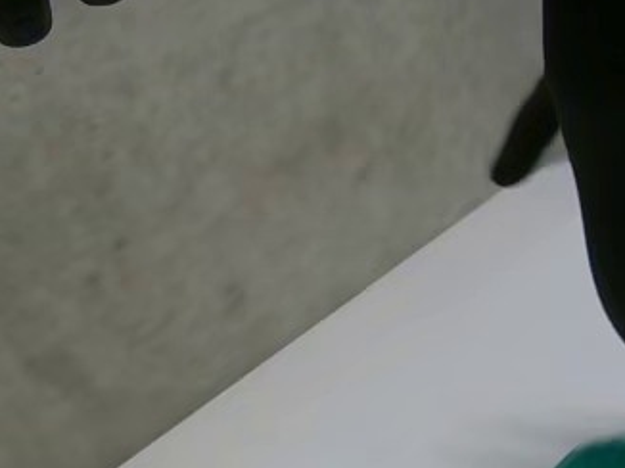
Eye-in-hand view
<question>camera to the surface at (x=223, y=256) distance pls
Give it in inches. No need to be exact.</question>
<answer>28</answer>
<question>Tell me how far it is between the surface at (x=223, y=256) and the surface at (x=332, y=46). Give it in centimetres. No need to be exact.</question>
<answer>26</answer>
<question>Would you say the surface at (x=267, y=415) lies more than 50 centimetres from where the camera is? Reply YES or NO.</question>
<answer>YES.</answer>
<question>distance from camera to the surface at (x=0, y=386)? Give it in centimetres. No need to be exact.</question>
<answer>59</answer>
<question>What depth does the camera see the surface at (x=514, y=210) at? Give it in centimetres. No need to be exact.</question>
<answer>83</answer>
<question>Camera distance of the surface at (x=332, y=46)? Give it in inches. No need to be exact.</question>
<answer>32</answer>
